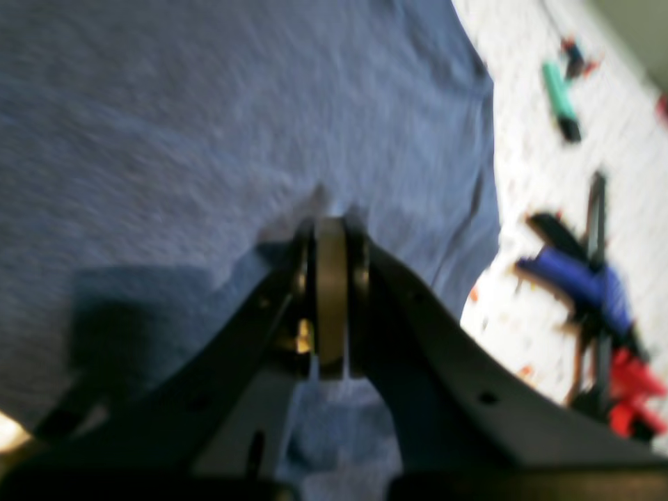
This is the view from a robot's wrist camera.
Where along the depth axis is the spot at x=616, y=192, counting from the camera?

444 millimeters

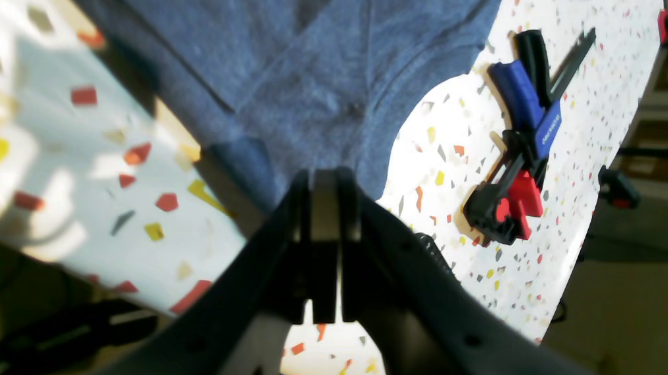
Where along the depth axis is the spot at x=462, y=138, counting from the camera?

311 millimeters

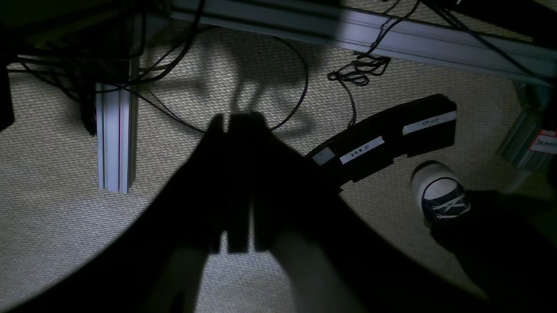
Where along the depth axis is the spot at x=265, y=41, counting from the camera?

575 millimeters

